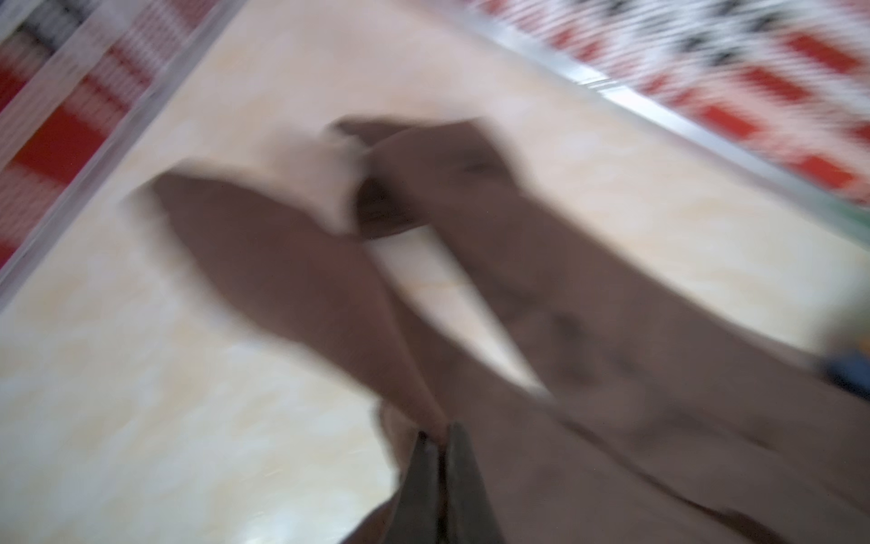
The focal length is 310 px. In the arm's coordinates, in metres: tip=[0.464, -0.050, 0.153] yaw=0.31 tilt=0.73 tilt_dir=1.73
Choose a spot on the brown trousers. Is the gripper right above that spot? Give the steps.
Brown trousers: at (687, 440)
Going straight down, the gripper lands at: (414, 389)
Gap right in the picture ≈ 0.213 m
Gap up in the picture ≈ -0.038 m
Picture right, in the arm's axes = (cos(yaw), sin(yaw)) = (cos(0.31), sin(0.31)) = (0.952, 0.305)
Picture up, in the arm's axes = (-sin(yaw), cos(yaw)) = (-0.305, 0.952)
Move = gap right × picture right + gap up × picture up = 0.213 × (0.952, 0.305) + (-0.038) × (-0.305, 0.952) = (0.214, 0.029) m
Goal = tip + move = (0.464, -0.050) + (0.214, 0.029) = (0.678, -0.021) m
Length of the move = √(0.214² + 0.029²) = 0.216 m
Lined up (within 0.02 m)? 0.216 ≥ 0.02, so no
